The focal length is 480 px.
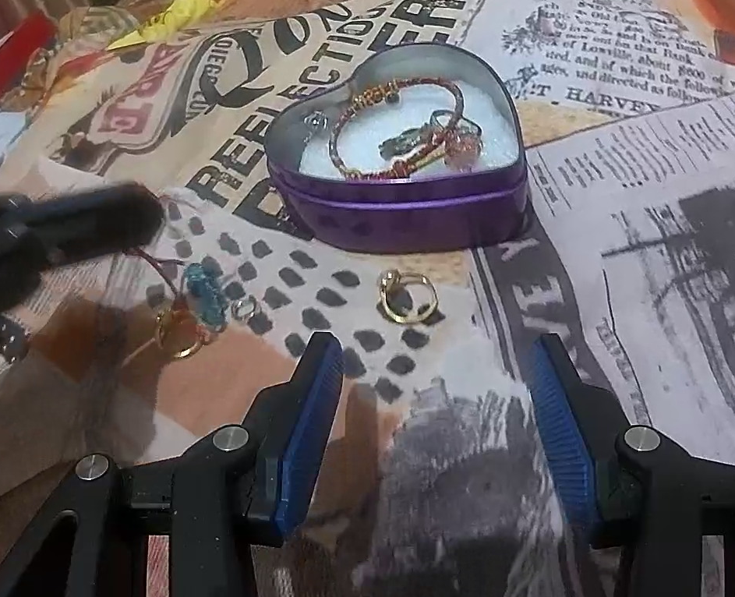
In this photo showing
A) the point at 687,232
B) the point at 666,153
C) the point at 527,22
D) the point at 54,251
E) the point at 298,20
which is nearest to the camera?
the point at 54,251

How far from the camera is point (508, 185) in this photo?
0.489 feet

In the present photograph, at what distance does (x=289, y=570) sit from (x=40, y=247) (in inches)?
4.11

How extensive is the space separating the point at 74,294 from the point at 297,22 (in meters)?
0.253

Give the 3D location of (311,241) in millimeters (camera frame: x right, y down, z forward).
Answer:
(-22, -22, 186)

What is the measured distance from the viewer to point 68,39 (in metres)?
0.776

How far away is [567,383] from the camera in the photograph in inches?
3.61

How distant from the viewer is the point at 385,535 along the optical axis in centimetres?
11.0

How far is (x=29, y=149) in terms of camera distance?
1.004 feet

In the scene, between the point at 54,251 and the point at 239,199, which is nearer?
the point at 54,251

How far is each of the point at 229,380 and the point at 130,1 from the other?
117.4 centimetres

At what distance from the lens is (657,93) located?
0.189m

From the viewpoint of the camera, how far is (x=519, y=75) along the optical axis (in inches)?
8.50

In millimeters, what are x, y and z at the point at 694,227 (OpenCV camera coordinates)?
(121, -23, 148)

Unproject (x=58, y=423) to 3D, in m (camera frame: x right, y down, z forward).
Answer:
(-0.118, 0.051, 0.151)

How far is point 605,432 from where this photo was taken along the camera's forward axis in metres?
0.077

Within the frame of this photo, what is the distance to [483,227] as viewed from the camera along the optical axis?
16.2 cm

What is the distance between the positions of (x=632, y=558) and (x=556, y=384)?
0.046m

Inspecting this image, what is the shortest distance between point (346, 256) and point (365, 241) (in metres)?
0.011

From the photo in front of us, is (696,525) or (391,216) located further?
(391,216)

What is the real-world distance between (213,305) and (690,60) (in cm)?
26.4

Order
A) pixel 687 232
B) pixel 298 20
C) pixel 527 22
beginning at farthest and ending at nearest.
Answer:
pixel 298 20
pixel 527 22
pixel 687 232

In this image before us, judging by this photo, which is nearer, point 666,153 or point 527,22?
point 666,153
